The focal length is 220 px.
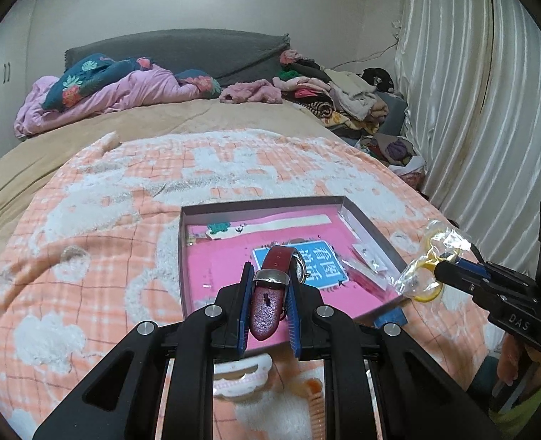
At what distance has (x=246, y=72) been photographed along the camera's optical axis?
162.5 cm

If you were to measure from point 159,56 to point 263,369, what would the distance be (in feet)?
6.916

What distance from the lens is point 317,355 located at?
0.065m

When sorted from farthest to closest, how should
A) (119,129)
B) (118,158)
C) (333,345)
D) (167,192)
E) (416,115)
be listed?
(416,115) > (119,129) > (118,158) > (167,192) > (333,345)

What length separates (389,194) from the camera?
536mm

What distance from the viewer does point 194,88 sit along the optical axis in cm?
118.4

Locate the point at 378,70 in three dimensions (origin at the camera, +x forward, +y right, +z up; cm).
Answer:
(158.8, 105.7, 144.6)

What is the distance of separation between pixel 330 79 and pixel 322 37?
642mm

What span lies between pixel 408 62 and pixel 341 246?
6.453 ft

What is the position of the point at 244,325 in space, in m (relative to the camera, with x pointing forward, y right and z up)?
(0.077, -0.010, -0.040)

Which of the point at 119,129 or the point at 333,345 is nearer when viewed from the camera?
the point at 333,345

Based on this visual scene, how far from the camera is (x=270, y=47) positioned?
1.551 metres

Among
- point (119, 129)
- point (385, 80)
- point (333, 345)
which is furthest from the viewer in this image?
point (385, 80)

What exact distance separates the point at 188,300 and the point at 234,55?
6.613 ft

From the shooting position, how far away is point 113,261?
24.9cm

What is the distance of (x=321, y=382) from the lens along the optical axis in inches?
7.04

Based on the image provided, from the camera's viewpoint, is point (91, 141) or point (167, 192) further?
point (91, 141)

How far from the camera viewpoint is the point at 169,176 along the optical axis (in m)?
0.442

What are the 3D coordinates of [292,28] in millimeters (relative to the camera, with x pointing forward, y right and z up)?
(1537, 228, 1862)

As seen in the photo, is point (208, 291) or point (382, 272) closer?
point (208, 291)

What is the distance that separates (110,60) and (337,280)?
176.4cm

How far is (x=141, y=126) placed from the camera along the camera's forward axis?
0.744 metres

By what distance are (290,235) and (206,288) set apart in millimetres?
159
